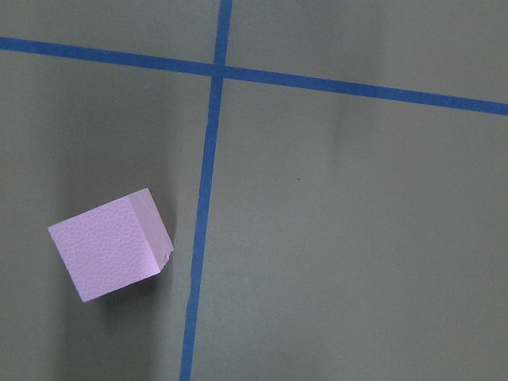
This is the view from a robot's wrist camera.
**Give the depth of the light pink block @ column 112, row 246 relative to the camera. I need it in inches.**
From the viewpoint of this photo, the light pink block @ column 112, row 246 is 10.4in away.

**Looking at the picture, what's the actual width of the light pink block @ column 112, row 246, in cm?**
The light pink block @ column 112, row 246 has a width of 8.2cm.

